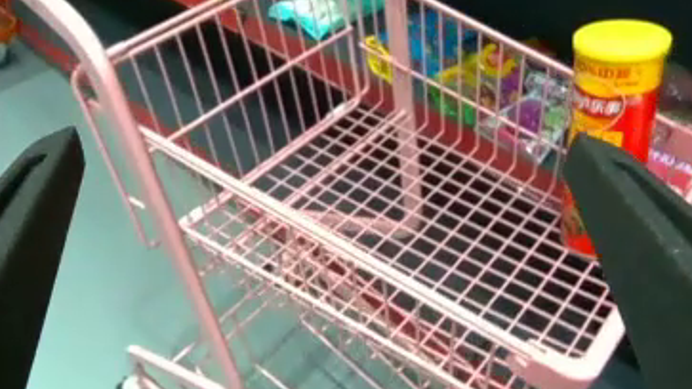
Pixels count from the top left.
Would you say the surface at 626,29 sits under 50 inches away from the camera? yes
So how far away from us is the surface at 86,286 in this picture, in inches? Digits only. 47.9
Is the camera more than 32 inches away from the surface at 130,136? no
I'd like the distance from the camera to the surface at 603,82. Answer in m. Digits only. 0.492
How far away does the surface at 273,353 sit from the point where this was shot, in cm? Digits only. 111.0
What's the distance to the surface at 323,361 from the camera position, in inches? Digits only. 43.5
